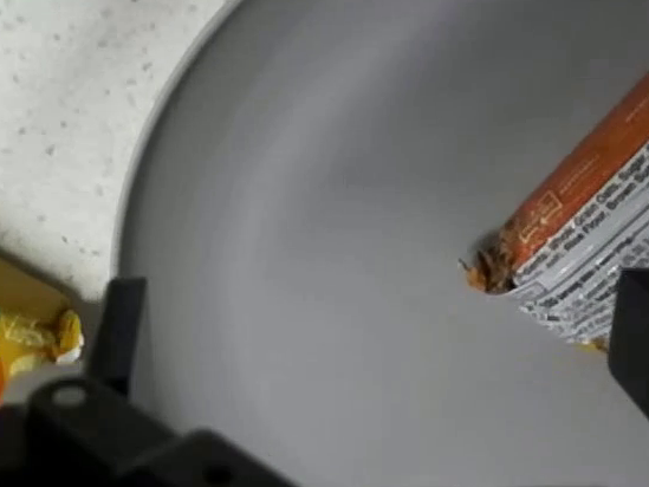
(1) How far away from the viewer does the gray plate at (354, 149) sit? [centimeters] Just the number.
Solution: 24.3
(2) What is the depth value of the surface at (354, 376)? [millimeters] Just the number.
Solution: 279
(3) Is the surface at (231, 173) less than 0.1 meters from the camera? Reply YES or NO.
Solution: NO
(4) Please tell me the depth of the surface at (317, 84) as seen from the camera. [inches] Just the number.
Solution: 9.2
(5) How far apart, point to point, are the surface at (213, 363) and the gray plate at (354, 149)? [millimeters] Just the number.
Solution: 85
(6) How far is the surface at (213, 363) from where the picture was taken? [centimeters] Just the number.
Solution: 27.5
